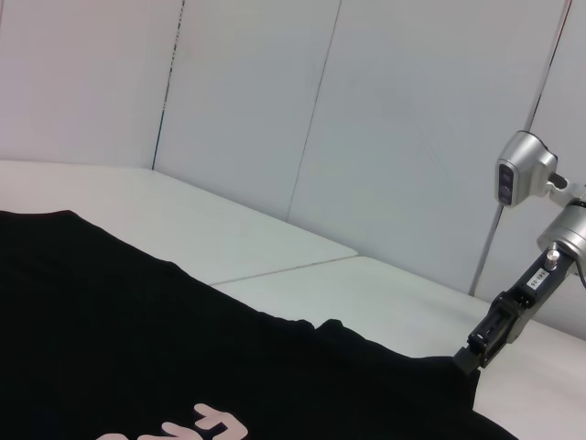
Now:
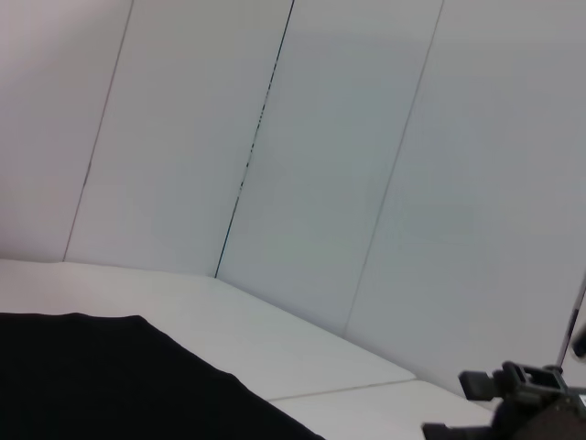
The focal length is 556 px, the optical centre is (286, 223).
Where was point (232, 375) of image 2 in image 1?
[172, 263]
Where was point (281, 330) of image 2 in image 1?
[223, 218]
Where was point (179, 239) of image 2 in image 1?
[109, 131]
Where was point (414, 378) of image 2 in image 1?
[356, 254]
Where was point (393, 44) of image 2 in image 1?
out of view
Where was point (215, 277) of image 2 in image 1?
[152, 169]
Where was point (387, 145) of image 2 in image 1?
[323, 17]
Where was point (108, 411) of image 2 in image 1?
[39, 304]
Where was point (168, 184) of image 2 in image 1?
[89, 70]
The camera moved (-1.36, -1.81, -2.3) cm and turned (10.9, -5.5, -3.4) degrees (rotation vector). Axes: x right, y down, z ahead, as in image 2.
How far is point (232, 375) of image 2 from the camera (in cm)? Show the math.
In image 1: (172, 263)
Lens distortion: small
Corrected for the turn = (172, 263) rotated by (-10.9, 5.5, 3.4) degrees = (219, 365)
Disparity in x = 219 − 232 = -13 px
Pixels from centre = 219 − 286 = -67 px
Depth = (focal length × move right − pixels from centre × move ahead) / disparity = (556 × (-1.36) − (-67) × (-2.3)) / (-13) = (-756.16 − 154.1) / (-13) = -910.26 / (-13) = 70.0 cm
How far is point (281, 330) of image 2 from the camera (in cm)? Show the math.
In image 1: (223, 218)
Lens distortion: small
Corrected for the turn = (223, 218) rotated by (-10.9, 5.5, 3.4) degrees = (273, 322)
Disparity in x = 273 − 281 = -8 px, too small to triangulate
Estimated depth ≈ 101.7 cm
